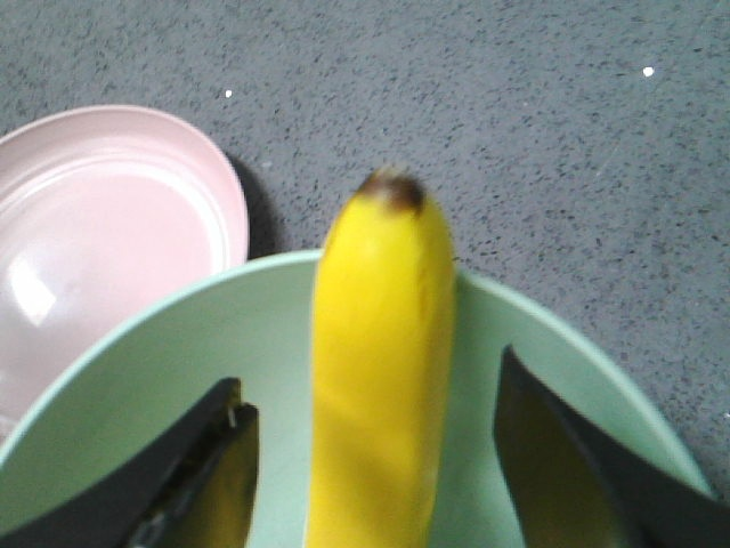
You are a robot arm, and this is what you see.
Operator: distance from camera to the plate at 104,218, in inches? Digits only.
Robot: 12.3
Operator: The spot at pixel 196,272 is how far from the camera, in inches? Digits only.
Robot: 11.3
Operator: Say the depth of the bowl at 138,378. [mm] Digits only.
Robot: 186
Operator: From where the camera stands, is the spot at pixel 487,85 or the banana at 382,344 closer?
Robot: banana at 382,344
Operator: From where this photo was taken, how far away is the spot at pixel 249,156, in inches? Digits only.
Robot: 12.8
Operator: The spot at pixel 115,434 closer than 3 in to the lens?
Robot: No.
